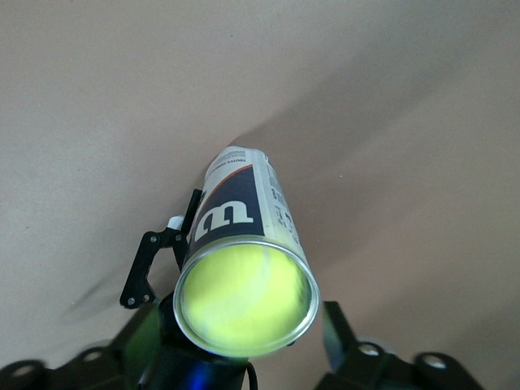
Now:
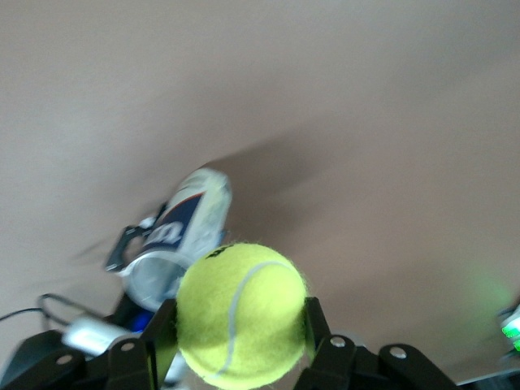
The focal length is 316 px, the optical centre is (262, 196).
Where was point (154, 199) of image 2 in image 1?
[167, 204]
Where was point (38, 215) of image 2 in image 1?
[8, 261]
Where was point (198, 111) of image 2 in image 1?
[214, 66]
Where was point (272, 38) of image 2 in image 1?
out of view
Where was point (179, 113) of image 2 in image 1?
[188, 73]
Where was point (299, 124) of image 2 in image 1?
[350, 62]
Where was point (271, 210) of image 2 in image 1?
[326, 191]
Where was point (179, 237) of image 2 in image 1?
[250, 218]
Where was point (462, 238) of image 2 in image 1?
out of view
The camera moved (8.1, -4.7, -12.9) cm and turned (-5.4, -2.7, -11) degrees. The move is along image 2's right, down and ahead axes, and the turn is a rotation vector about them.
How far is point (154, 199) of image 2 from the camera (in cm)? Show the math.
In image 1: (167, 204)
Lens distortion: small
Corrected for the turn = (167, 204) rotated by (5.4, 2.7, 11) degrees = (186, 158)
Disparity in y = 158 - 199 = -41 px
Pixels from centre = 158 - 196 = -38 px
Depth = (focal length * move down - pixels from centre * move ahead) / disparity = (316 * (-4.7) - (-38) * (-12.9)) / (-41) = (-1485.2 - 490.2) / (-41) = -1975.4 / (-41) = 48.2 cm
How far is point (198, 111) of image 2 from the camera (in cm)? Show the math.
In image 1: (214, 66)
Lens distortion: small
Corrected for the turn = (214, 66) rotated by (5.4, 2.7, 11) degrees = (257, 25)
Disparity in y = 25 - 111 = -86 px
Pixels from centre = 25 - 196 = -171 px
Depth = (focal length * move down - pixels from centre * move ahead) / disparity = (316 * (-4.7) - (-171) * (-12.9)) / (-86) = (-1485.2 - 2205.9) / (-86) = -3691.1 / (-86) = 42.9 cm
